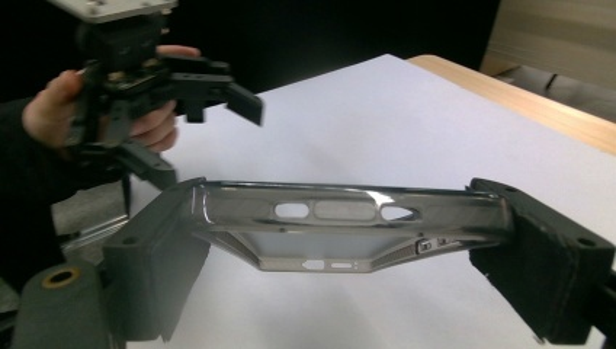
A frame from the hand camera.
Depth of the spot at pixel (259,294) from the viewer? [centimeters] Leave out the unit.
26.4
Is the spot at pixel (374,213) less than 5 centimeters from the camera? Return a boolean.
false
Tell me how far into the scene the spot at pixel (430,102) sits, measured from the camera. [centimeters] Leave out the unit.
46.7
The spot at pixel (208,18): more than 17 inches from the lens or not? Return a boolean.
true
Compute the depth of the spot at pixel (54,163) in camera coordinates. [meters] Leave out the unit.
0.278
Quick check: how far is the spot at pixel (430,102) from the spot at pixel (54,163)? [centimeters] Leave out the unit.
46.0
